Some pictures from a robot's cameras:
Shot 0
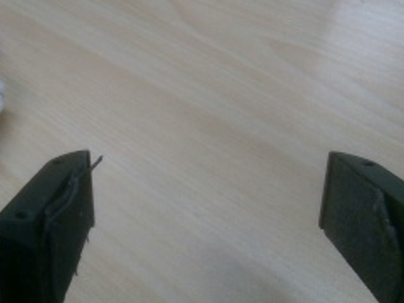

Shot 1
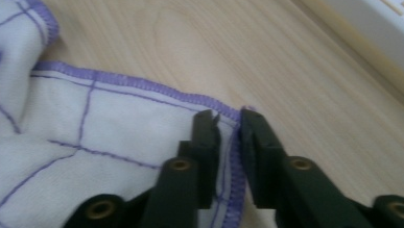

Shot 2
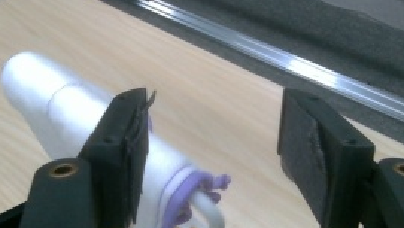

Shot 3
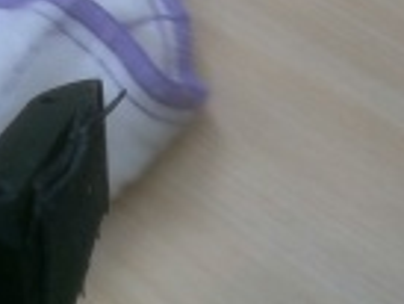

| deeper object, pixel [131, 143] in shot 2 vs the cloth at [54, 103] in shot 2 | the cloth at [54, 103] in shot 2 |
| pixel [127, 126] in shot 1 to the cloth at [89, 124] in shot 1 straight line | 1.6 centimeters |
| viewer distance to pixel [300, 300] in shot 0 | 13.5 centimeters |
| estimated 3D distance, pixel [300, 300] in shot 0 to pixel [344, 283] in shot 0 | 1.8 centimeters |
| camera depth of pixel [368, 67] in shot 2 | 125.2 centimeters |
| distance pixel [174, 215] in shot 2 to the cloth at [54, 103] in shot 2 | 8.5 centimeters |
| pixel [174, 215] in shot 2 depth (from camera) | 14.9 centimeters |
